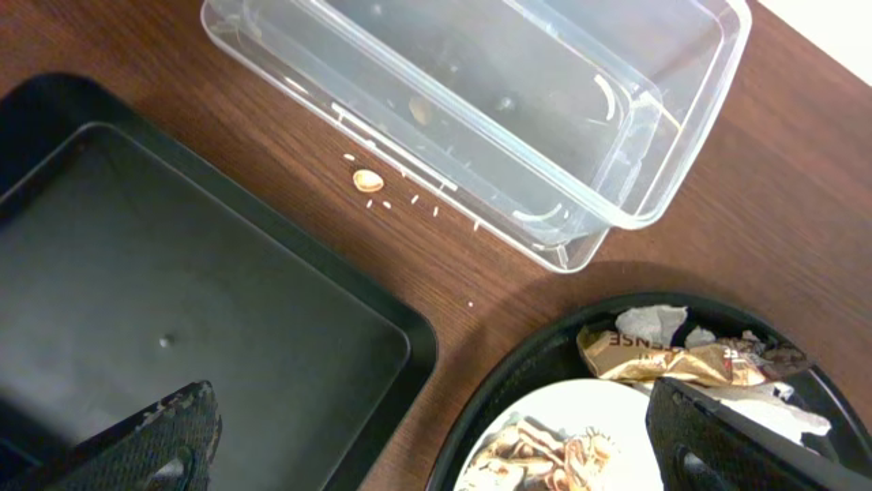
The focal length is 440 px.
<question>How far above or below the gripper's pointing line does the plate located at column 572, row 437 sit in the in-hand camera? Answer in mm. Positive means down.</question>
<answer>+165</answer>
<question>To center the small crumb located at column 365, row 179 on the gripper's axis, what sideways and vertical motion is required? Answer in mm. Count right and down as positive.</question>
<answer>(-50, +21)</answer>
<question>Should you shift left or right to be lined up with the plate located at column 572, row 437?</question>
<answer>right</answer>
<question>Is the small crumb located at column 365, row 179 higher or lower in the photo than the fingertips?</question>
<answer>higher</answer>
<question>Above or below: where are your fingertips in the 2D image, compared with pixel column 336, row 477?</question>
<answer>above</answer>
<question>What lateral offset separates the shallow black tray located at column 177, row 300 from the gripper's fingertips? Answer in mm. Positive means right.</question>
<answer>-155</answer>
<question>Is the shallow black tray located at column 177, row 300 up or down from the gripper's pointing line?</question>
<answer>down</answer>
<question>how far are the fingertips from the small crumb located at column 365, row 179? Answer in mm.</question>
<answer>231</answer>
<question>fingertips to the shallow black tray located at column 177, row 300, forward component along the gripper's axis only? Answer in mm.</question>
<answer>151</answer>
